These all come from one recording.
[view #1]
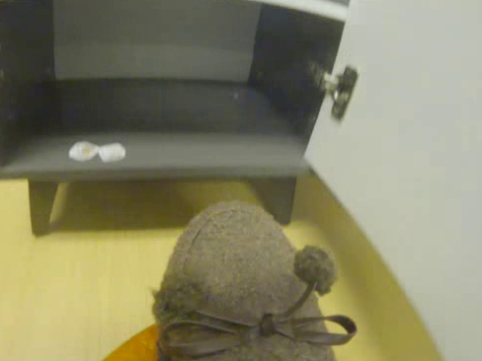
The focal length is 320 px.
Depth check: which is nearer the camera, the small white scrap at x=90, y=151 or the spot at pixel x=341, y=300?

the small white scrap at x=90, y=151

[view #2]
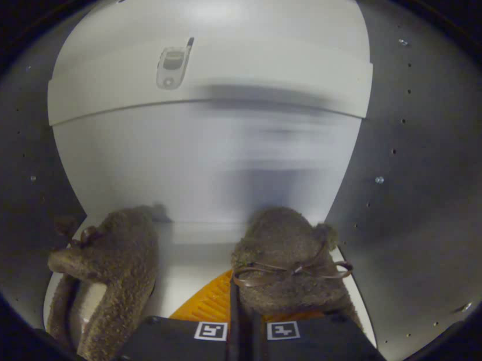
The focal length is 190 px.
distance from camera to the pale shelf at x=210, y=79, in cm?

approx. 13.3 cm

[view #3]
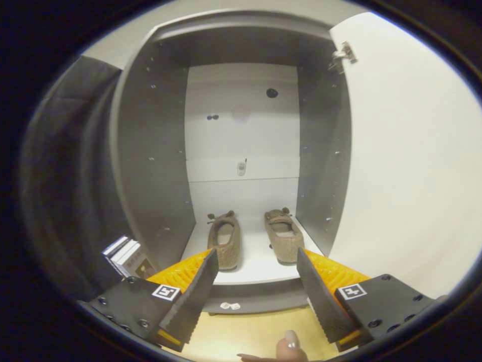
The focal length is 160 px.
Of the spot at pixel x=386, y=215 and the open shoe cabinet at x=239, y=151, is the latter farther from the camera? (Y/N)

Y

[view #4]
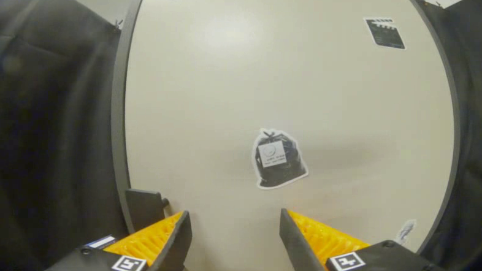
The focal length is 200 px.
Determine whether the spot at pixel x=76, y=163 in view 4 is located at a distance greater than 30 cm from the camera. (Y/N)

Y

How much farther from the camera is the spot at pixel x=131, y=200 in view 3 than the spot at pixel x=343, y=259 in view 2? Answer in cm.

3.9 cm

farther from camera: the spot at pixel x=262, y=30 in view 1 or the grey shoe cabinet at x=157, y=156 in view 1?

the spot at pixel x=262, y=30 in view 1

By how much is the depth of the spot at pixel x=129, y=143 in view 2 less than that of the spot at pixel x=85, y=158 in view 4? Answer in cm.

37.8 cm

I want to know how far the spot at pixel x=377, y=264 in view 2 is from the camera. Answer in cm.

approx. 11.3 cm

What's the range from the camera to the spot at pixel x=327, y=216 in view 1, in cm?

approx. 48.9 cm

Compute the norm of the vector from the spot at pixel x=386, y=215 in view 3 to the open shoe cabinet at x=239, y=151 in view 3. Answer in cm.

approx. 41.5 cm

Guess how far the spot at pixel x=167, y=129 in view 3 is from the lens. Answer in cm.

approx. 33.3 cm

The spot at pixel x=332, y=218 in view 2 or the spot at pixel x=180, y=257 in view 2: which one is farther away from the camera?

the spot at pixel x=332, y=218 in view 2

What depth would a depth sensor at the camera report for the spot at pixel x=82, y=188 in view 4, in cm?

approx. 51.4 cm

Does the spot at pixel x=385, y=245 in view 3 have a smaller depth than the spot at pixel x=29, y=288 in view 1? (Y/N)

Y

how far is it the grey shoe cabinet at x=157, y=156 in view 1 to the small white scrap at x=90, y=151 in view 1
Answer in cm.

approx. 7.0 cm

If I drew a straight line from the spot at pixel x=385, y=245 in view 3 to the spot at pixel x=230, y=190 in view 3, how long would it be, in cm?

approx. 43.7 cm

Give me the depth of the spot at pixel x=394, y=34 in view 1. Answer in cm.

approx. 21.3 cm

